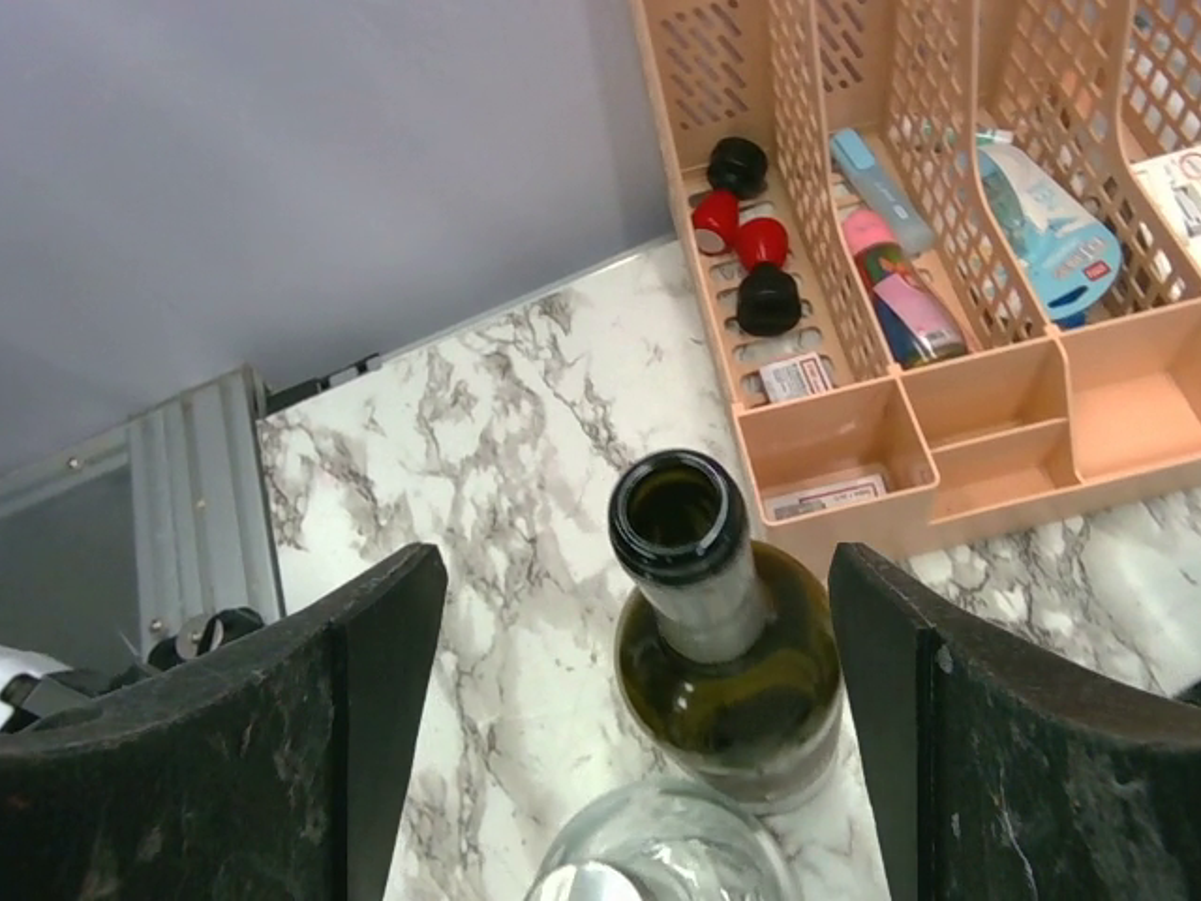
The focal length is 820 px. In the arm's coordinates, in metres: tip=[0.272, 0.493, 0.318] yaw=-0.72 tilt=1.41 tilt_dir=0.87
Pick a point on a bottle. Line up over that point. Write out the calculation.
Bottle: at (727, 667)
Spot straight below the gripper: (650, 582)
Error right in the picture ≈ 0.009 m
Error up in the picture ≈ 0.004 m
Picture right, in the arm's axes = (cos(yaw), sin(yaw)) = (cos(-0.72), sin(-0.72)) = (0.752, -0.659)
Picture up, in the arm's axes = (-sin(yaw), cos(yaw)) = (0.659, 0.752)
Move = error right × picture right + error up × picture up = 0.009 × (0.752, -0.659) + 0.004 × (0.659, 0.752) = (0.009, -0.003) m
New position = tip + move = (0.272, 0.493) + (0.009, -0.003) = (0.281, 0.490) m
Distance to move = √(0.009² + (-0.003)²) = 0.009 m
Lined up before moving (within 0.02 m)? 0.009 < 0.02, so yes
